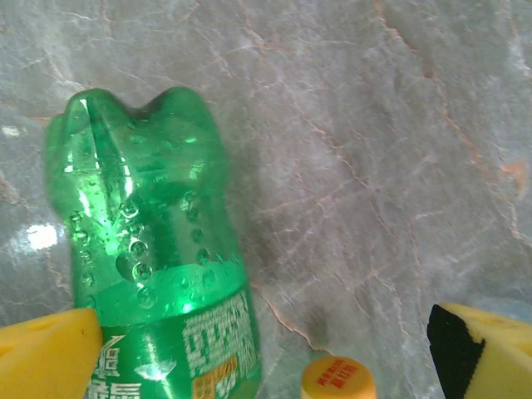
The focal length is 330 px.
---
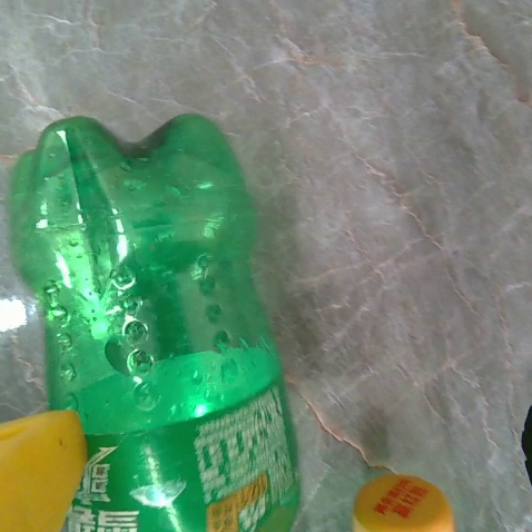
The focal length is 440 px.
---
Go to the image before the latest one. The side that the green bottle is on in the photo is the left.
